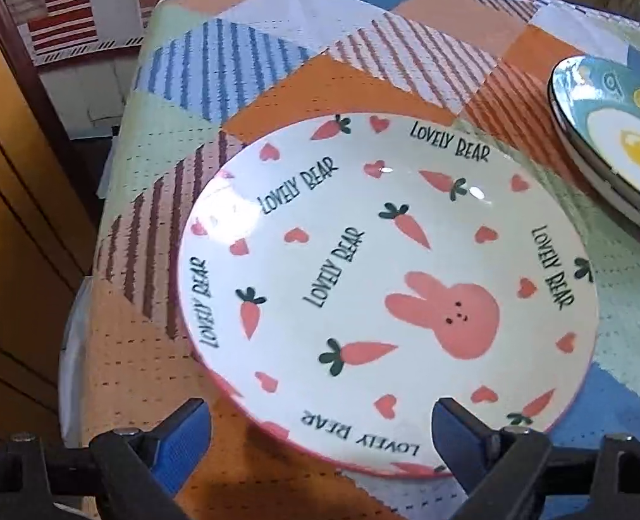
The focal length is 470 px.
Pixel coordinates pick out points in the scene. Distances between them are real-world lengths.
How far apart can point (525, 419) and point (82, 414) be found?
196mm

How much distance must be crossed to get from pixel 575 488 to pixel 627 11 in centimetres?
150.9

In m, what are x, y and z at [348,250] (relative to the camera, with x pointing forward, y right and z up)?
(0.237, 0.014, 0.005)

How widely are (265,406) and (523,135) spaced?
0.269m

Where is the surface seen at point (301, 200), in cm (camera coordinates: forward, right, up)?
(25.2, -1.0, 3.2)

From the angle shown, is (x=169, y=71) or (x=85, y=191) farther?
(x=85, y=191)

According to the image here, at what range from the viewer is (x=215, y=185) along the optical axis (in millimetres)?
224

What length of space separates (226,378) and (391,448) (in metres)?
0.068

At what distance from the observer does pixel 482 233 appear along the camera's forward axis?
248 mm

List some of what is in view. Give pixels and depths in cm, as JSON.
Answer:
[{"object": "rabbit plate", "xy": [387, 291], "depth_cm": 22.5}]

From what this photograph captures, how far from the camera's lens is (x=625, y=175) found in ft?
0.916

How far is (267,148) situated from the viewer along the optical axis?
24.4 centimetres

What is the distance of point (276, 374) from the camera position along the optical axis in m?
0.191

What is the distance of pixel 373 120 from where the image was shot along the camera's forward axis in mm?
262

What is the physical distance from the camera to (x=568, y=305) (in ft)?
0.672

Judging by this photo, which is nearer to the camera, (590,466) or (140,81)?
(590,466)

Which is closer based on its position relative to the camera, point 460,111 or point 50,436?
point 460,111

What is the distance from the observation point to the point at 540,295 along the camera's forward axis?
21.9 centimetres
